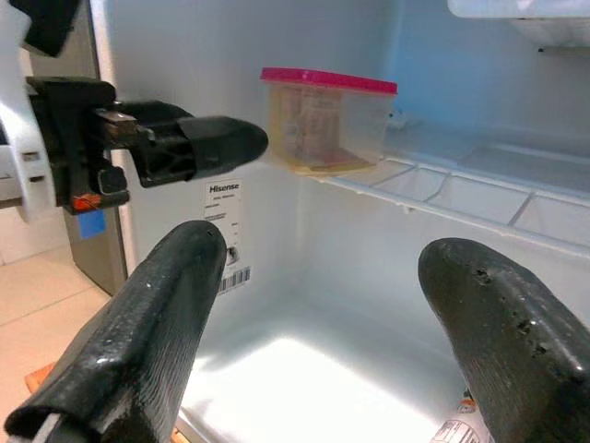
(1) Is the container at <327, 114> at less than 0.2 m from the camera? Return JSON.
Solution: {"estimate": false}
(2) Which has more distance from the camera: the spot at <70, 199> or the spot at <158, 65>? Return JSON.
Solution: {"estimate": "spot at <158, 65>"}
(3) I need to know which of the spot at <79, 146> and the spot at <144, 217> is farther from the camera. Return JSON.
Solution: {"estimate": "spot at <144, 217>"}
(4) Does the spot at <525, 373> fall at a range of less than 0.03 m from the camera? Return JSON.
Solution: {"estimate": false}
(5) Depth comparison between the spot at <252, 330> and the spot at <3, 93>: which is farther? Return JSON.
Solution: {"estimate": "spot at <252, 330>"}
